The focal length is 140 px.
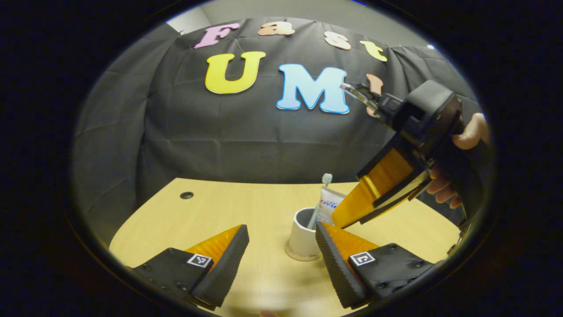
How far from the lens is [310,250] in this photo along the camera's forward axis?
0.259 metres

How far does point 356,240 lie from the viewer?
0.297 ft

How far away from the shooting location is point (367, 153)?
0.775 metres

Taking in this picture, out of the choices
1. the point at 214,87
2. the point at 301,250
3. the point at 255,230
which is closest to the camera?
the point at 301,250

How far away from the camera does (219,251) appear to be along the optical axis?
7.9cm

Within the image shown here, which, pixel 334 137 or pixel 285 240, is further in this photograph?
pixel 334 137

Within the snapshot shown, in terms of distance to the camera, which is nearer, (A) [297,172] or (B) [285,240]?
(B) [285,240]

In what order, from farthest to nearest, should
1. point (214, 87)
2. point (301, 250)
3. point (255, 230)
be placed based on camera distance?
1. point (214, 87)
2. point (255, 230)
3. point (301, 250)

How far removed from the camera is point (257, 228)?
0.369 metres

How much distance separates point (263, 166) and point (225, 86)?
1.831 feet

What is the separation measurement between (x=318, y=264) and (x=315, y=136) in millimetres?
663

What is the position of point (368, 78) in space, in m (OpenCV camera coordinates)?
(0.561, -0.617, 0.614)

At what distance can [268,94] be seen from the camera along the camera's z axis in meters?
0.652

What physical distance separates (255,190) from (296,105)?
1.715 feet

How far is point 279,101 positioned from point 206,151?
51.7 cm

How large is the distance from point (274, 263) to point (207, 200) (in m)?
0.379

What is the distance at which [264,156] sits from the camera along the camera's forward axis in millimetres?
754

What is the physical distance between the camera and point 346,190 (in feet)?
2.092

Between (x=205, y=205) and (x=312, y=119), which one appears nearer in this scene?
(x=205, y=205)

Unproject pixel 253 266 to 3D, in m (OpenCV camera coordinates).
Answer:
(-0.065, 0.269, 0.231)

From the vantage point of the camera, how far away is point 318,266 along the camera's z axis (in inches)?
9.38

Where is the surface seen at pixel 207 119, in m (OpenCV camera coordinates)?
(-0.411, -0.273, 0.670)

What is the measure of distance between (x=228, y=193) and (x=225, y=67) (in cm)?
77.7
